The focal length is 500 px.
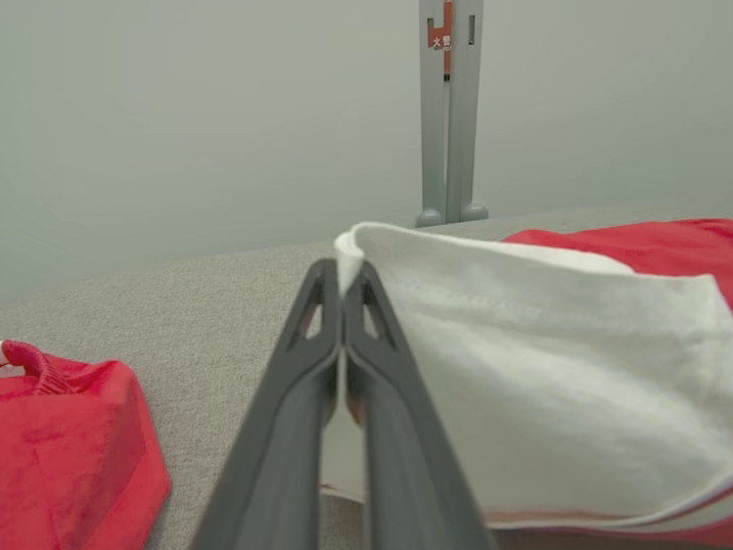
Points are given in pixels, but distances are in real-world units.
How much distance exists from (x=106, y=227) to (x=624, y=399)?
27.89 inches

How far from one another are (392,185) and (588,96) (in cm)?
29.5

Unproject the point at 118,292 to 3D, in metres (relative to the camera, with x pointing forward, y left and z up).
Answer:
(0.375, 0.194, -0.014)

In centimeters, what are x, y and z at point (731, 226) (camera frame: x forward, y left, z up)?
(35.4, -24.9, 3.4)

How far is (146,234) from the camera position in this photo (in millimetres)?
697

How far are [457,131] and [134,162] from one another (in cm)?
44.6

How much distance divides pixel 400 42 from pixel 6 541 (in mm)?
625

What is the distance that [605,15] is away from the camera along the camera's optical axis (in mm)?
647

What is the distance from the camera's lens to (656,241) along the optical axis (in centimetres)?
34.7

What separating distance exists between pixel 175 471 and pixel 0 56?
0.594 m

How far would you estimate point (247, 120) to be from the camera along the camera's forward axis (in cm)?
63.8

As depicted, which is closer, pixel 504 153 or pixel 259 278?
pixel 259 278

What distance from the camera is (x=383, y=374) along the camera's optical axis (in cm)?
7.7

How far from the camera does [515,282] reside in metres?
0.120

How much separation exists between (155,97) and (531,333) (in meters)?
0.618

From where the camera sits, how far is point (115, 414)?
0.202 meters

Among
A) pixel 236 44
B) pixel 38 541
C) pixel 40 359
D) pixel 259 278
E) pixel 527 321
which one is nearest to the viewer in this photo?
pixel 527 321

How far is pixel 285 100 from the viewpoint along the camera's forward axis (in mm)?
634

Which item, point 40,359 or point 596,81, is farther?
point 596,81

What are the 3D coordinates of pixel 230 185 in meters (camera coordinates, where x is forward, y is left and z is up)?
(0.680, 0.191, 0.126)

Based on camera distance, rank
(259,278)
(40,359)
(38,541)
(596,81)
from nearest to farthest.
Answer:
(38,541), (40,359), (259,278), (596,81)

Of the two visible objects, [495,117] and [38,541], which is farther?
[495,117]

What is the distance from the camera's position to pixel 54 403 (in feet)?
0.628
